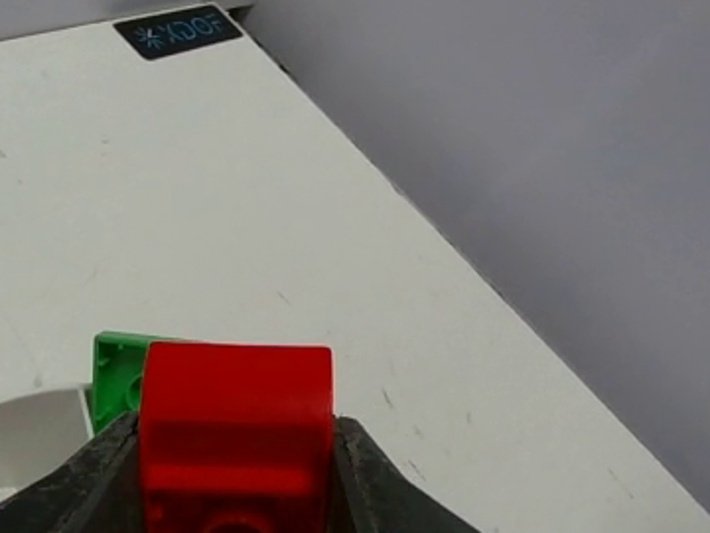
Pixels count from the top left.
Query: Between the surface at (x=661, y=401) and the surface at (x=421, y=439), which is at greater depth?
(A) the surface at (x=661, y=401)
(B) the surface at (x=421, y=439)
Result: (A) the surface at (x=661, y=401)
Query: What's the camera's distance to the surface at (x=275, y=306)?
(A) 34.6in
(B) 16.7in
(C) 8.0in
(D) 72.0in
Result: (B) 16.7in
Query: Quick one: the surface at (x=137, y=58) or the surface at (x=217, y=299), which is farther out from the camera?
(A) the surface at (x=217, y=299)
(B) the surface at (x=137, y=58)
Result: (B) the surface at (x=137, y=58)
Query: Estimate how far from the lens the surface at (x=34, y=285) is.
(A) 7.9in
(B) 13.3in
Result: (B) 13.3in
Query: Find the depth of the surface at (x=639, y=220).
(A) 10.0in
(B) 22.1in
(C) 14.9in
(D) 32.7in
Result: (B) 22.1in
